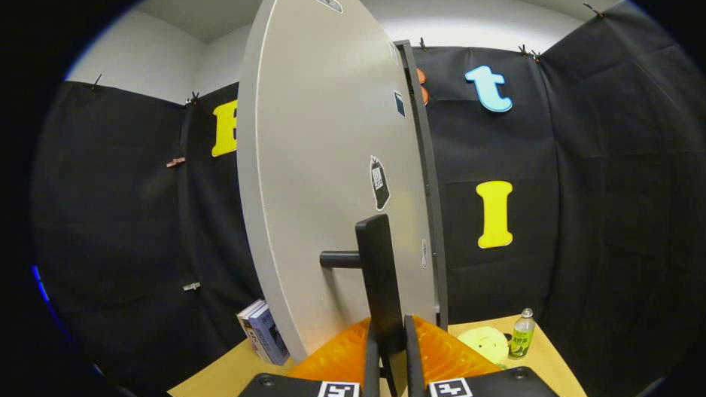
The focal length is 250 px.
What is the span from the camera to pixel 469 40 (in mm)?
824

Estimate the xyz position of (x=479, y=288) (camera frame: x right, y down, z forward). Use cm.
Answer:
(48.8, 40.7, 81.5)

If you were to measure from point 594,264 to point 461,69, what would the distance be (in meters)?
1.042

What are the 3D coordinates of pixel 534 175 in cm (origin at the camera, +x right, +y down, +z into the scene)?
(68.9, -11.4, 76.6)

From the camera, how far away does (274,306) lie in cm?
10.4

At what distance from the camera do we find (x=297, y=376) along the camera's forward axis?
7.3 cm

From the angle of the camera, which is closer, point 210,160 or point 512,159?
point 512,159

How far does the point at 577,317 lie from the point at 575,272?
237mm

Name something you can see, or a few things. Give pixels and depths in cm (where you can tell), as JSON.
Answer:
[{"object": "cabinet door", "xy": [316, 181]}, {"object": "stiff bar handle", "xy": [378, 286]}, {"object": "small upright bottle", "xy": [521, 335], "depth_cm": 39.7}, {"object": "flat pale yellow-green disc", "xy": [484, 343]}]

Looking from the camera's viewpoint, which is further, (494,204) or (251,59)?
(494,204)

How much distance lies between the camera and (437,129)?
2.759 feet

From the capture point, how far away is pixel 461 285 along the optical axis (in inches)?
32.60

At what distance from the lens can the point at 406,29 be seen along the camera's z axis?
0.883 metres

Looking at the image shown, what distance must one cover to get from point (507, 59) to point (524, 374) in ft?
4.038

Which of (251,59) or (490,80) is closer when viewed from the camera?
(251,59)

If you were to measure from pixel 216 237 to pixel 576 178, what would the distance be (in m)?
1.612

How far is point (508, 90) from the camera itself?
2.553 ft

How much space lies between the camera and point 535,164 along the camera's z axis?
763mm
